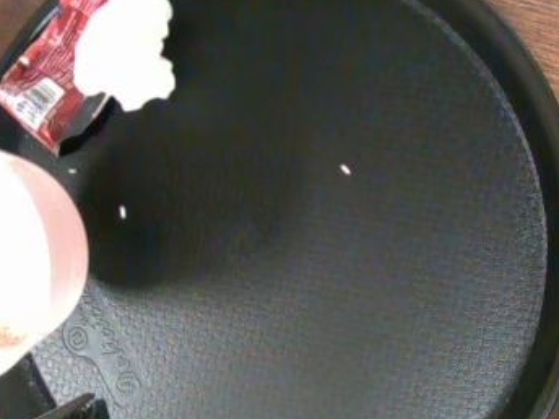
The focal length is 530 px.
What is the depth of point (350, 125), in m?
0.29
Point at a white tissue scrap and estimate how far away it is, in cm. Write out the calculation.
Pixel: (124, 70)
Edge pixels: (80, 39), (163, 39)
Size in the image = 163 - 80 = 83 px
True size: about 4.2 cm
Distance from the camera = focal length * true size / size in the image = 530 * 4.2 / 83 = 26.8 cm
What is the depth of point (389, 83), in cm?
28.3
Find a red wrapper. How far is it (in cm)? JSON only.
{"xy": [38, 95], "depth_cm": 30.3}
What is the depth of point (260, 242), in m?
0.30
